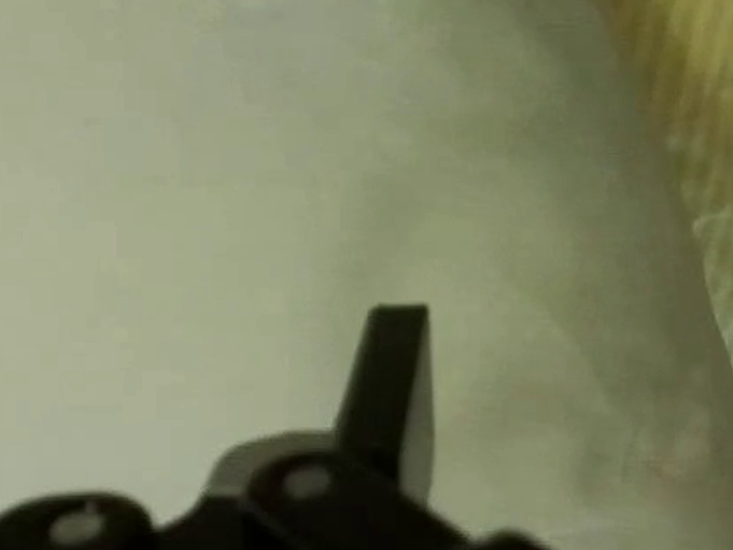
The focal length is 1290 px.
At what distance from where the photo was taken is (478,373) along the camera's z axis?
24.5 centimetres

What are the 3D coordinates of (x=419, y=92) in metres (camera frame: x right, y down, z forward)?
(0.011, -0.036, 0.253)

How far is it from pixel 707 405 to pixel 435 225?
0.080 metres

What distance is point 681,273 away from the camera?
11.18 inches

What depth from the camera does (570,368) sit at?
250 mm

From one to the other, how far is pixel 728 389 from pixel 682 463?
1.51 inches

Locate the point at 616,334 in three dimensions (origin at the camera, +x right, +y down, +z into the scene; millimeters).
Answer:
(51, 12, 257)

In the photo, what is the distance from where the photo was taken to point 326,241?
255mm

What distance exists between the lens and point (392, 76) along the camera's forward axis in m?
0.256

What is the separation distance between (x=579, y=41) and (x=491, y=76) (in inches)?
1.25

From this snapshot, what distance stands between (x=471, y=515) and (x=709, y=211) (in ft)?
0.598

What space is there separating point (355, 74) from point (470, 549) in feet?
0.560

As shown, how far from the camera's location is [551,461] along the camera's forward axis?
248 millimetres

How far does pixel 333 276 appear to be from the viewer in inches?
9.98

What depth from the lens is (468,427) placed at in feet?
0.804

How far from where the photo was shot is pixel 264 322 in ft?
0.853

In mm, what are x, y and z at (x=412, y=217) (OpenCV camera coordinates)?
(9, -11, 249)
